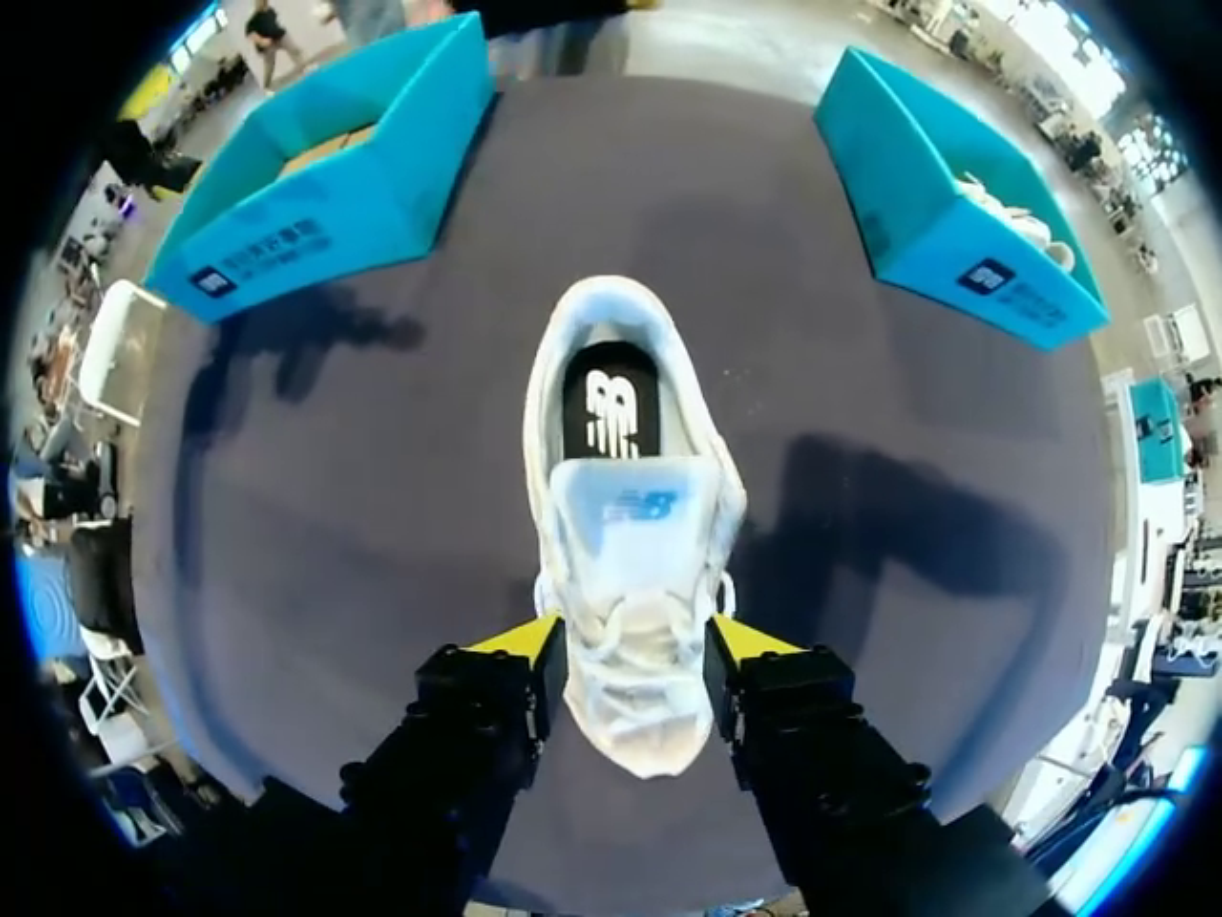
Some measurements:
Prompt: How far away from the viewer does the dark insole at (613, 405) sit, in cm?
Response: 23.3 centimeters

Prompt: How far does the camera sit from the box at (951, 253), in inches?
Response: 9.2 inches

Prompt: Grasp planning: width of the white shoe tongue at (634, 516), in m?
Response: 0.056 meters

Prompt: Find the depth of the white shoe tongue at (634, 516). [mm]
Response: 152 millimeters

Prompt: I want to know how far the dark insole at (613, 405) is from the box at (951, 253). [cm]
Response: 33.0 centimeters

